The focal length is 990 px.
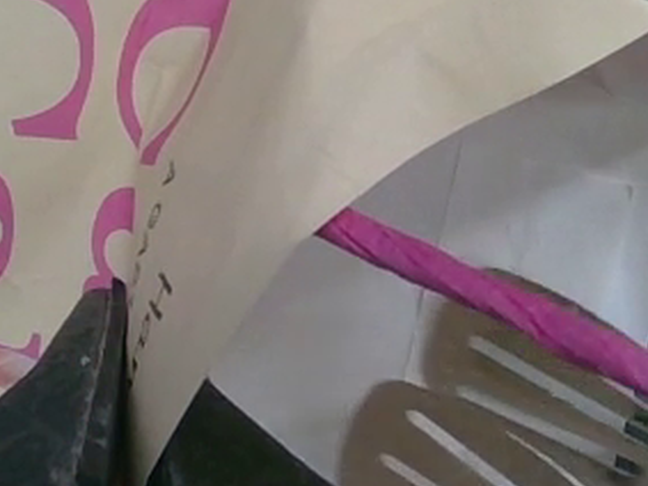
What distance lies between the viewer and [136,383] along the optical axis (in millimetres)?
108

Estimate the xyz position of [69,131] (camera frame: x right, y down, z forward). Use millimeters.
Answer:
(-39, -17, 149)

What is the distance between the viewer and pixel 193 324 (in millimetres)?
104

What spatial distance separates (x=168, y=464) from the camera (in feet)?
0.289

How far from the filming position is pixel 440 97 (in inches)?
4.23

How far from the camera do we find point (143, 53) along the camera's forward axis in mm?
147

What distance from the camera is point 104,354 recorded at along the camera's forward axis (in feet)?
0.353

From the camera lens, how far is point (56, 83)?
150mm

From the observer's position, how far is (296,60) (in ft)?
0.358

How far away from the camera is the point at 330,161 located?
0.103 meters

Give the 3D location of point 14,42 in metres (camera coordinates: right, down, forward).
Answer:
(-0.049, -0.032, 0.151)
